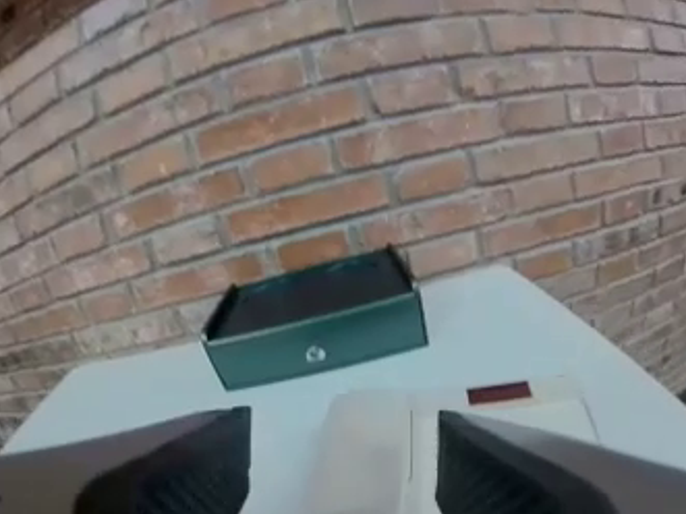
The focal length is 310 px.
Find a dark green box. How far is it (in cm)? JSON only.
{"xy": [316, 318], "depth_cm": 32.6}
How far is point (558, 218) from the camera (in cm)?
45.1
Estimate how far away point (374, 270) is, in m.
0.408
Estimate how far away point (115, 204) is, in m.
0.412
